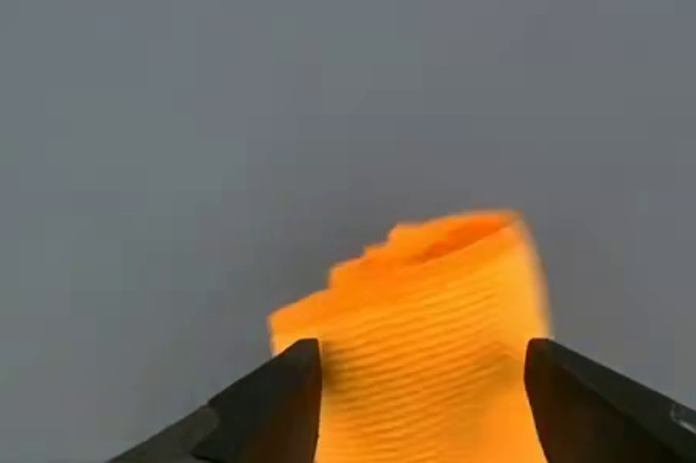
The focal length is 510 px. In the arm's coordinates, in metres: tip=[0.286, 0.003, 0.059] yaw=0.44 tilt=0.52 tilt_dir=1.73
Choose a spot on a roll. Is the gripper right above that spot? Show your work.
Roll: at (435, 383)
Going straight down, the gripper lands at: (423, 366)
Offset right in the image ≈ 0.001 m
Offset up in the image ≈ -0.003 m
Image right, in the arm's axes = (cos(yaw), sin(yaw)) = (cos(0.44), sin(0.44)) = (0.905, 0.426)
Image up, in the arm's axes = (-sin(yaw), cos(yaw)) = (-0.426, 0.905)
Move = offset right · image right + offset up · image up = 0.001 · (0.905, 0.426) + (-0.003) · (-0.426, 0.905) = (0.002, -0.002) m
Goal = tip + move = (0.286, 0.003) + (0.002, -0.002) = (0.288, 0.001) m
Distance to move = √(0.002² + (-0.002)²) = 0.003 m
Lined up (within 0.02 m)? 0.003 < 0.02, so yes
